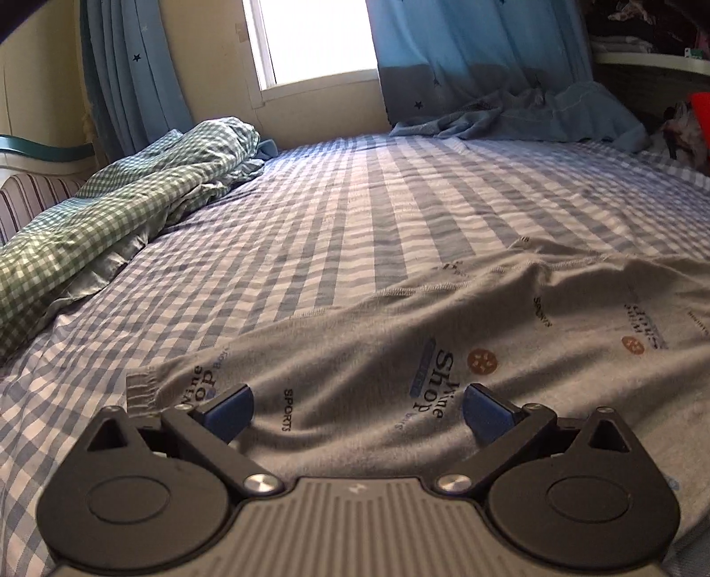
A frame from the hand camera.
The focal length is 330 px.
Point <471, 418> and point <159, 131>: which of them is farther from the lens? point <159, 131>
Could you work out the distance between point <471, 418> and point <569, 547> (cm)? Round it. 9 cm
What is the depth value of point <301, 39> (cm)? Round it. 101 cm
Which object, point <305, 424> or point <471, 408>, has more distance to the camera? point <305, 424>
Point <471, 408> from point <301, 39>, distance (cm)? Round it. 147 cm
